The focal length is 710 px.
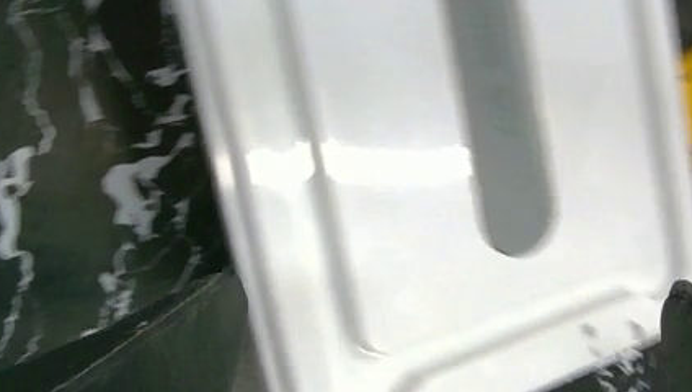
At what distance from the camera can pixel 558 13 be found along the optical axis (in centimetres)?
28.2

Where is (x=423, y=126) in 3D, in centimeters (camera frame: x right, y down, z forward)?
(2.9, -2.6, 26.1)

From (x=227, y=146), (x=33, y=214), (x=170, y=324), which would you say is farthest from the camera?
(x=33, y=214)

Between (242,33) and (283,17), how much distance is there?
0.015m

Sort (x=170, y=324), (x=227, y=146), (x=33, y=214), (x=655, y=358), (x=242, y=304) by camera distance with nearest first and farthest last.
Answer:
(x=170, y=324) → (x=242, y=304) → (x=227, y=146) → (x=33, y=214) → (x=655, y=358)

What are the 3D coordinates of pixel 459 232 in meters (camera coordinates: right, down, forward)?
(0.044, 0.014, 0.267)

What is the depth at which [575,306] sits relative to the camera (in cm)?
28.9

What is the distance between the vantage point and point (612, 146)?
0.293 meters

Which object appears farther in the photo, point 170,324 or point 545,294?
point 545,294

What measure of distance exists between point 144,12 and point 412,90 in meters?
0.179

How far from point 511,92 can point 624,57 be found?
0.206 feet

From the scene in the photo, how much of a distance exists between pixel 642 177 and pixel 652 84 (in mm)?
43

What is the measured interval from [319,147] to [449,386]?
0.341ft

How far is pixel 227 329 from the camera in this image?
0.147 metres

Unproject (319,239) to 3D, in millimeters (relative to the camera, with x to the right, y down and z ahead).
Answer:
(-8, 15, 248)

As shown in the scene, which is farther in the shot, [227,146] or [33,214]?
[33,214]

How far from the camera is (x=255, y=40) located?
0.785 ft

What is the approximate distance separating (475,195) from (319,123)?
0.222 ft

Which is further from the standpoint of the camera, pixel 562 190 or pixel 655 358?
pixel 655 358

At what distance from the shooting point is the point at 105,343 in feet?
0.355

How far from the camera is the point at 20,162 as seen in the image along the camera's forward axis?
0.359 m

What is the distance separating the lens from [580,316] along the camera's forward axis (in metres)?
0.290

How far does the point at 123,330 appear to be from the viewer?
11.4cm
